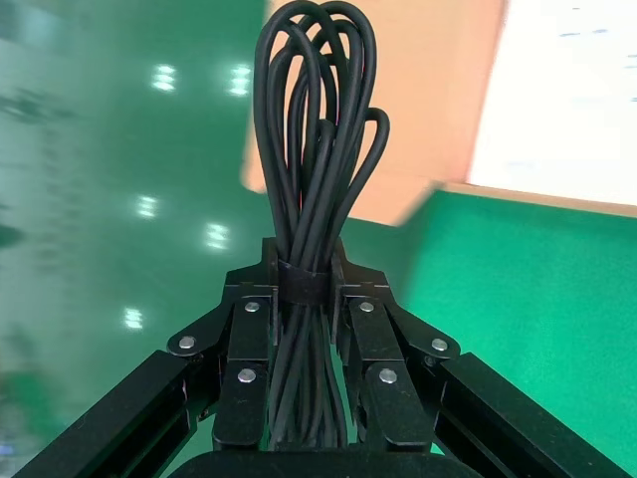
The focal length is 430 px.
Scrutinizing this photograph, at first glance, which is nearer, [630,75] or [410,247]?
[630,75]

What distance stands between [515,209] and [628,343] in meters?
0.121

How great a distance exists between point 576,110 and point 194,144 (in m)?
0.471

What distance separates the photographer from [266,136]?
14.3 centimetres

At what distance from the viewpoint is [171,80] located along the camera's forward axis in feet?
2.112

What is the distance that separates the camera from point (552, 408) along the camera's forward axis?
0.356 m

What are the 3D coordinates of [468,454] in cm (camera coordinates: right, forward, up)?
(3.3, 10.0, -4.9)

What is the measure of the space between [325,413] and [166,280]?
2.009 ft

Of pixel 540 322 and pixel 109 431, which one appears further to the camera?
pixel 540 322

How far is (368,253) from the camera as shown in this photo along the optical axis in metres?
0.452

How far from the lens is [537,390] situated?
0.362 metres

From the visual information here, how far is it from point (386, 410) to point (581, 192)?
31.1cm

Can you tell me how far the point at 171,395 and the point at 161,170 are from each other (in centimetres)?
64.9

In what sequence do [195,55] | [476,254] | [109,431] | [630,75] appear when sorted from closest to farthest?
[109,431]
[630,75]
[476,254]
[195,55]

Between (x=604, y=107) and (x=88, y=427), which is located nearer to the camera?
(x=88, y=427)

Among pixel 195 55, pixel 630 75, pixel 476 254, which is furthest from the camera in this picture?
pixel 195 55

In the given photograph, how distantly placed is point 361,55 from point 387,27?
0.260m

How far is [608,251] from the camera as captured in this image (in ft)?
1.074

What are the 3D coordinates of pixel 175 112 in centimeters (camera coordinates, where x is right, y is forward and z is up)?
(-21.8, 64.3, 19.3)

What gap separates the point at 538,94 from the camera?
0.344 metres

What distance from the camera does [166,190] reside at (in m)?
0.681

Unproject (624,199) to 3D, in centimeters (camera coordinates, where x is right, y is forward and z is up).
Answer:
(20.9, 31.7, 2.7)

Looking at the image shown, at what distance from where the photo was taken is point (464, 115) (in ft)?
1.226
